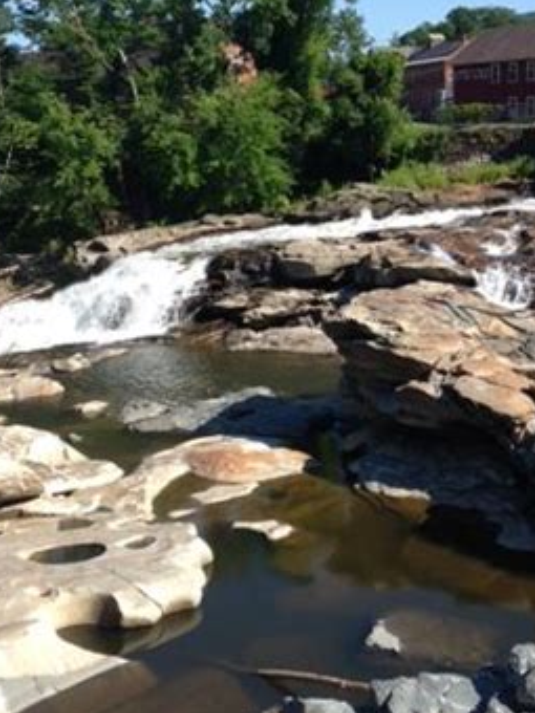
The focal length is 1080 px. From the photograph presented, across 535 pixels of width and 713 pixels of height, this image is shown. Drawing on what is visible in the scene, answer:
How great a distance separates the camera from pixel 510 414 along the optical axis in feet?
39.5

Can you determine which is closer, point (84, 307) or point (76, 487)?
point (76, 487)

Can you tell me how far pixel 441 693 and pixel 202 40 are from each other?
103ft

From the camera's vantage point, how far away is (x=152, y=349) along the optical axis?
23112 mm

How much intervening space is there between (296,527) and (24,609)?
3.79 m

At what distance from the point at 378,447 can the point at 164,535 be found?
3.87 metres

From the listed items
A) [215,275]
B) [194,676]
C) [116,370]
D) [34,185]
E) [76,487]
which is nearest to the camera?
[194,676]

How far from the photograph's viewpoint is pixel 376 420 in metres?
14.9

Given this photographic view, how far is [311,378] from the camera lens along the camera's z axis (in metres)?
19.5

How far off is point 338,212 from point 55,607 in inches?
859

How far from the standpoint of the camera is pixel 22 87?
36803 mm

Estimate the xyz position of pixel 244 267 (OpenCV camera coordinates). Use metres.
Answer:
(-0.54, -2.10, 25.28)

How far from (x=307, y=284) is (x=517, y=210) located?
6.59m

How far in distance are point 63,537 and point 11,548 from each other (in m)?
0.62

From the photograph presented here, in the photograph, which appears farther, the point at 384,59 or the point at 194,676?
the point at 384,59

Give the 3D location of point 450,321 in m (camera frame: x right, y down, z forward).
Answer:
(2.43, -0.46, 14.22)

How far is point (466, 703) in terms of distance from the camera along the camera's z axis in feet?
21.8

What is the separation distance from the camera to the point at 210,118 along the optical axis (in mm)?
33530

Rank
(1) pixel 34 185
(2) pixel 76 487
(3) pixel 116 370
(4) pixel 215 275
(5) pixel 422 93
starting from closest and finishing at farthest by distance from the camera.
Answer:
(2) pixel 76 487 → (3) pixel 116 370 → (4) pixel 215 275 → (1) pixel 34 185 → (5) pixel 422 93

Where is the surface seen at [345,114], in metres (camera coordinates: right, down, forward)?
(2.68, -8.39, 36.66)

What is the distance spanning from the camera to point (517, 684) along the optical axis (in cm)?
666

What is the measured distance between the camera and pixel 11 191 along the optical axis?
35.4m

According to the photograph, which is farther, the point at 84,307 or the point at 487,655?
the point at 84,307
